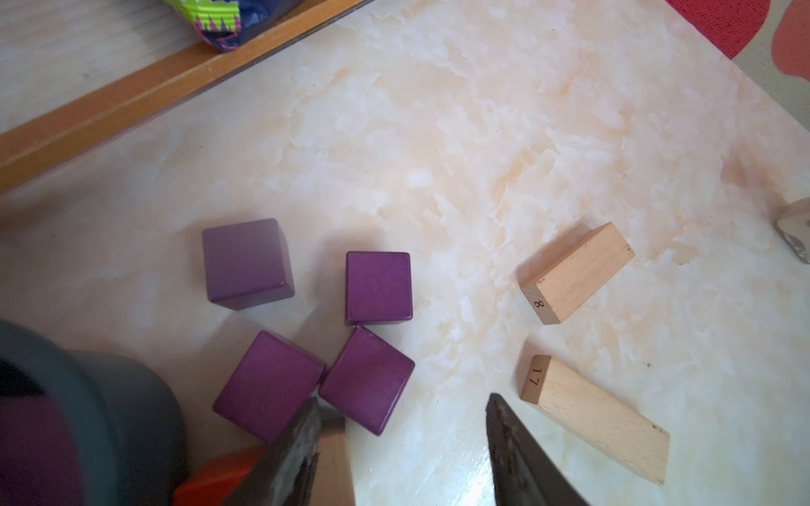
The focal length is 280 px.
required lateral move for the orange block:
left
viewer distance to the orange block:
4 inches
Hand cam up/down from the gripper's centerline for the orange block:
down
